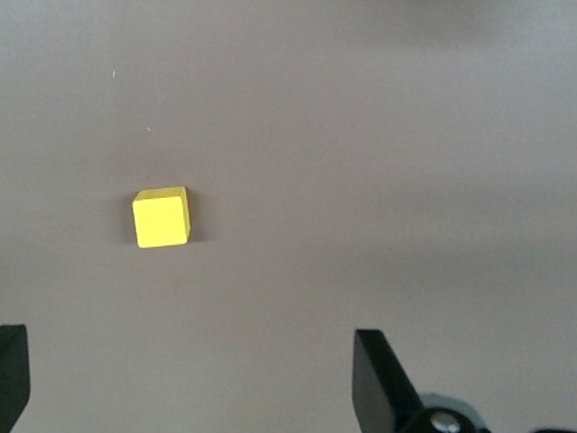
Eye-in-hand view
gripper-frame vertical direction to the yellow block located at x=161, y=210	Down.
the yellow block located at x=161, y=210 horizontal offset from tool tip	Left: 0.056 meters.
